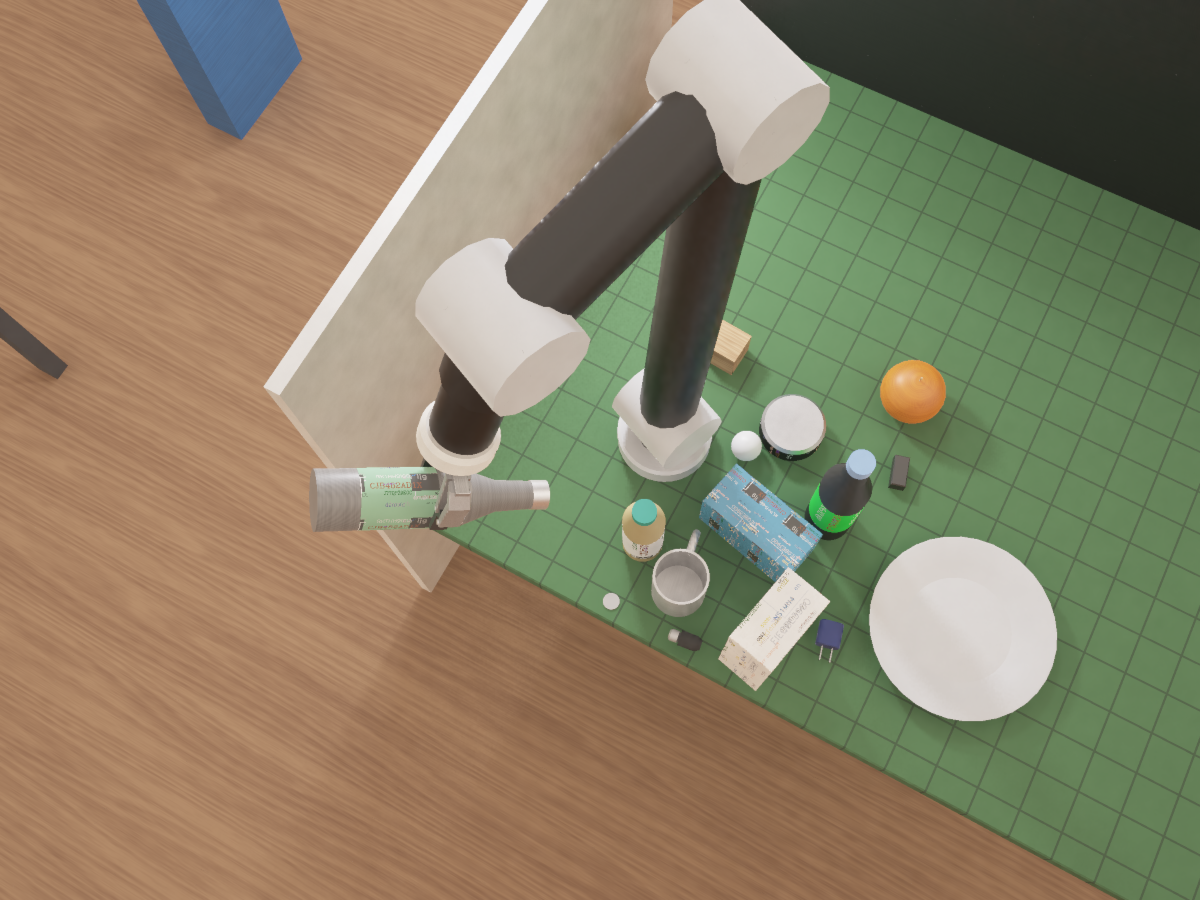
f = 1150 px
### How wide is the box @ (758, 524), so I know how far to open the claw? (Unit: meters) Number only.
0.08

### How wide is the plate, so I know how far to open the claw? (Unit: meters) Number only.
0.23

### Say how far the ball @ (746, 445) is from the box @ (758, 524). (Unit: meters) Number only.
0.12

